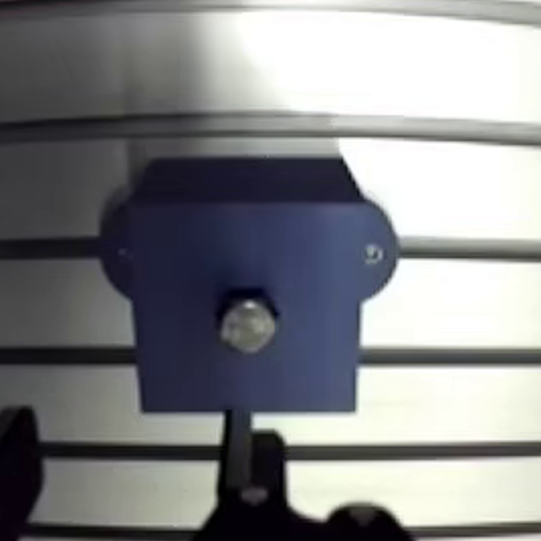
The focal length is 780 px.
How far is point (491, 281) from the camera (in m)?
0.319
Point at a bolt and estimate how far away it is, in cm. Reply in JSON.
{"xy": [249, 326], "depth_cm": 23.8}
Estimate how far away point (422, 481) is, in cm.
36.6
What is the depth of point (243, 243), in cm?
23.8
